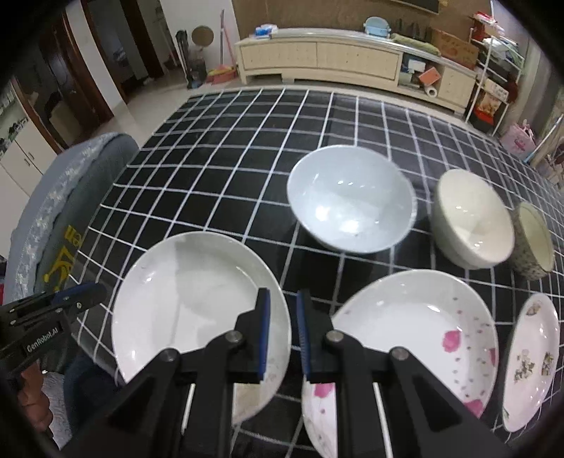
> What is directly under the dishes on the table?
A black tablecloth with a white grid pattern
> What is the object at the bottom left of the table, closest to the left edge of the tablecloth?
It is a plain white plate.
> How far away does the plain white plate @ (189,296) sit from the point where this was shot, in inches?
7.8
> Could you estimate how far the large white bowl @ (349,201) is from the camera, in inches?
8.7
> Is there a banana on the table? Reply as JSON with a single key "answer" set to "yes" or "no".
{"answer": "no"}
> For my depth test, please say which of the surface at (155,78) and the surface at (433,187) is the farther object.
surface at (155,78)
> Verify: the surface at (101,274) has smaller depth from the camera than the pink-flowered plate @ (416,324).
no
